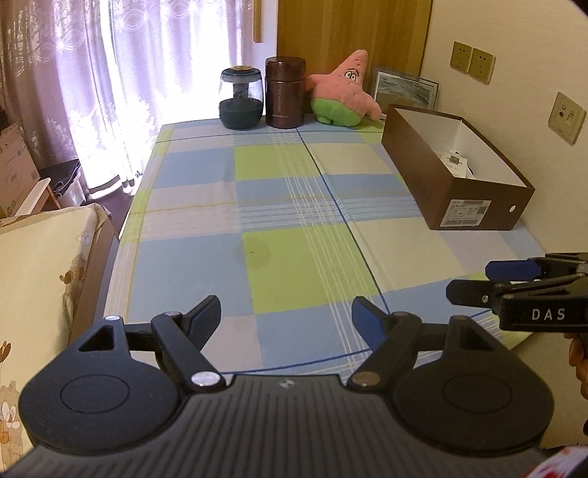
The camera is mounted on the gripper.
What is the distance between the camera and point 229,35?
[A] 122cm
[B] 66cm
A

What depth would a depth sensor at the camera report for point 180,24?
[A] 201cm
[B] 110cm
B

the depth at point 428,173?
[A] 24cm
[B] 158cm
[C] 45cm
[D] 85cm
C

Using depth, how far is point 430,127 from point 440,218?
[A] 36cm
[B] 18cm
A

